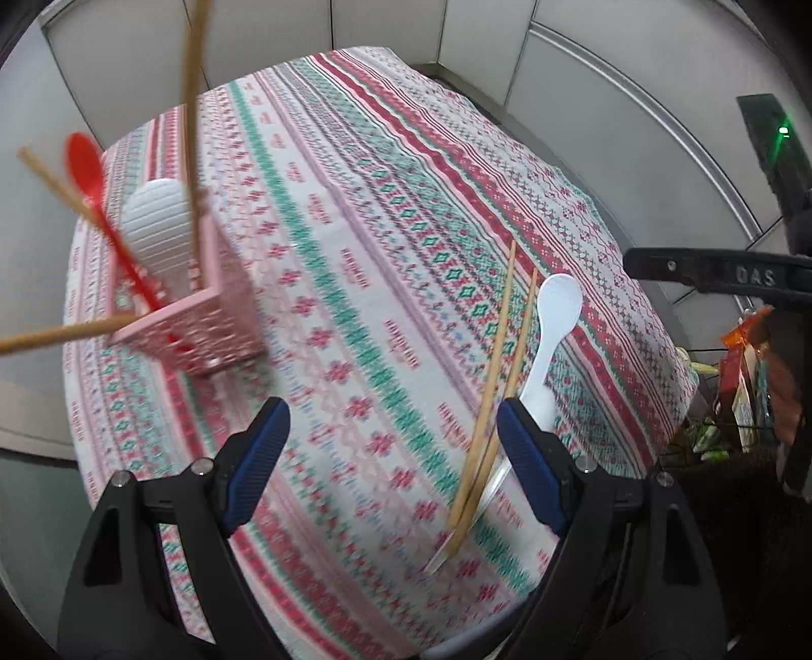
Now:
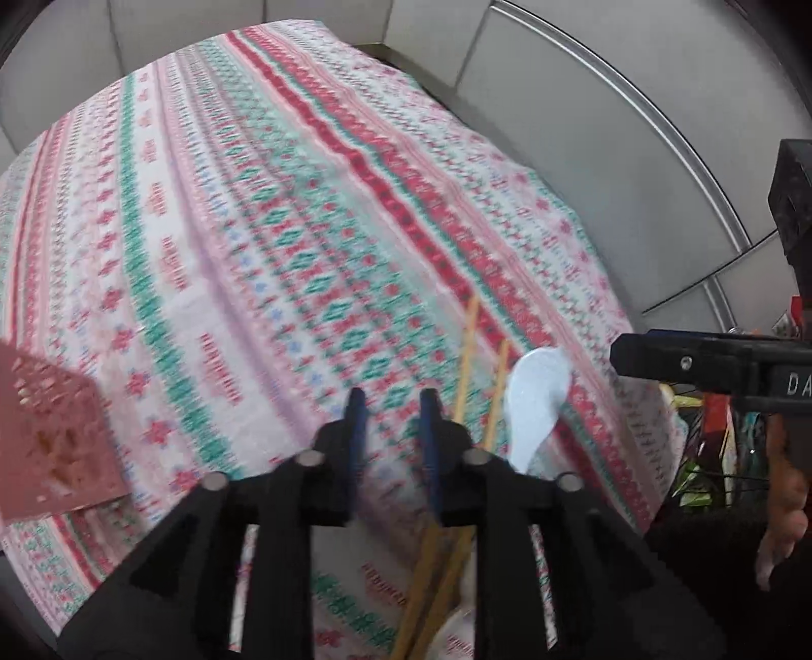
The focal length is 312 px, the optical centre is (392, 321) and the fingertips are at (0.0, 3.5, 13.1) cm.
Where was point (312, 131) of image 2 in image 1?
[403, 138]
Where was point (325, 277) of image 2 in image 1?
[422, 223]
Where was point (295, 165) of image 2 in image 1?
[395, 158]
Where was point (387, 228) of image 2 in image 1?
[458, 199]
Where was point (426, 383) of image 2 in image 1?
[484, 286]
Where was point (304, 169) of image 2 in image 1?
[402, 161]
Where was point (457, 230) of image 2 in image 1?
[504, 203]
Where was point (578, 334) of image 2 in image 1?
[589, 275]
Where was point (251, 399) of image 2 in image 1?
[377, 285]
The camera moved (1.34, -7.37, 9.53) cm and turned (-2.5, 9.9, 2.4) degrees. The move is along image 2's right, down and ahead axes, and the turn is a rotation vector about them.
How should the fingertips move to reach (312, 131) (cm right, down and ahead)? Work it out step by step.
Match in image 1: (403, 138)
Lens distortion: too large to triangulate
Depth by eye ~ 20.6 cm
Right of the camera ~ -6.2 cm
Down from the camera ~ -14.8 cm
From the fingertips = (right, down, depth) - fingertips = (-6.2, -14.8, 20.6) - (0.0, 3.5, 13.1) = (-6.2, -18.3, 7.5) cm
Between the fingers? no
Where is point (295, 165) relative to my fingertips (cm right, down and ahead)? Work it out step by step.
Match in image 1: (395, 158)
Lens distortion: too large to triangulate
Depth by eye ~ 18.9 cm
Right of the camera ~ -6.7 cm
Down from the camera ~ -10.8 cm
From the fingertips = (right, down, depth) - fingertips = (-6.7, -10.8, 18.9) - (0.0, 3.5, 13.1) = (-6.7, -14.3, 5.8) cm
Between the fingers? no
